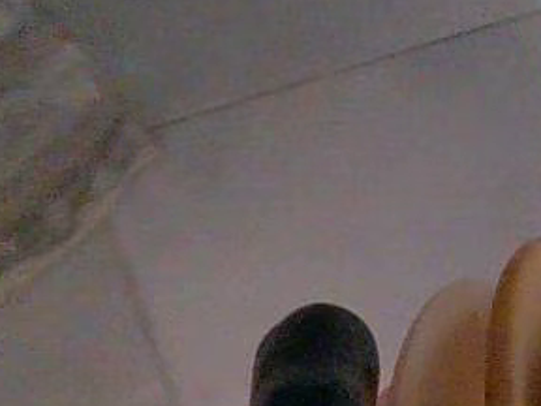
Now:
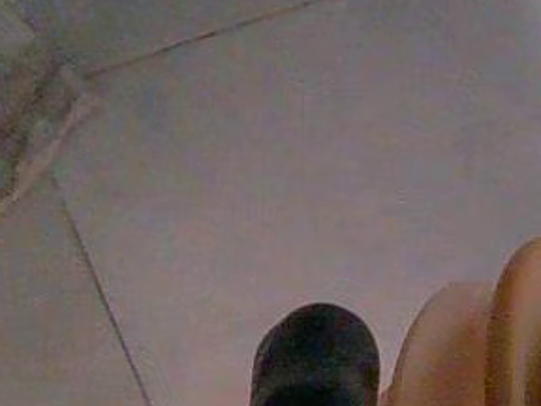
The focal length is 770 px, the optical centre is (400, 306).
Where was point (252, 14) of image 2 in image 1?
[304, 74]
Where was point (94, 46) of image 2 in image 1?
[156, 101]
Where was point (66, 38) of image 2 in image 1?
[131, 93]
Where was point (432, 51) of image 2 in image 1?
[473, 112]
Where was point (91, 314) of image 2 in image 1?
[139, 352]
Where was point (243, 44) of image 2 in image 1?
[294, 102]
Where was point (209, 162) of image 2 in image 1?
[257, 211]
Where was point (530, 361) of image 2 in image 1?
on the gripper
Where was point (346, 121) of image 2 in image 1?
[388, 176]
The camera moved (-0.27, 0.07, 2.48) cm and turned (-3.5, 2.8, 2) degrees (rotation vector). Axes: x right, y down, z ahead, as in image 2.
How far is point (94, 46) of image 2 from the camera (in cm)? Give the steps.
Match in image 1: (156, 101)
Lens distortion: small
Without the rotation = (156, 101) rotated by (3.5, -2.8, -2) degrees = (101, 55)
Shift in y = 55 - 46 = 9 px, too small to triangulate
Estimated depth ≈ 68.0 cm
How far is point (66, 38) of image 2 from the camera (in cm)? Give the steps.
Match in image 1: (131, 93)
Lens distortion: small
Without the rotation = (131, 93) rotated by (3.5, -2.8, -2) degrees = (74, 47)
Shift in y = 47 - 38 = 9 px, too small to triangulate
Estimated depth ≈ 67.6 cm
